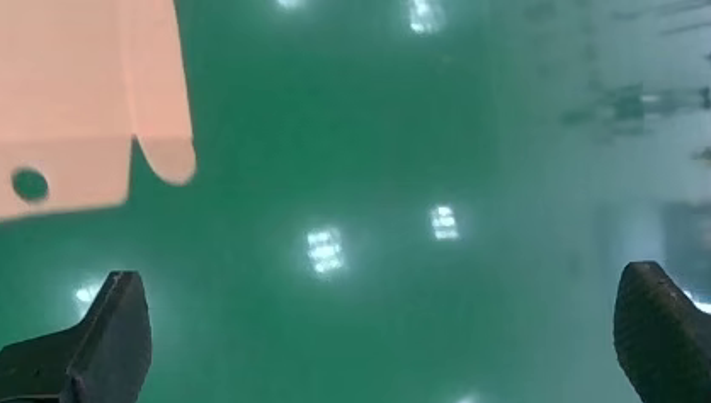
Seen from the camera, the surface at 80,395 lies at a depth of 10.9 centimeters.
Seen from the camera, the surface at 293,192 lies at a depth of 70.5 centimeters.
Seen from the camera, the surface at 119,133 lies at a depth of 53.1 centimeters.
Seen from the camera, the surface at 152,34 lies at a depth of 56.2 centimeters.
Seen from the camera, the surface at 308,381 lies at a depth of 70.0 centimeters.
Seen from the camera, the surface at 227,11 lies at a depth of 65.1 centimeters.
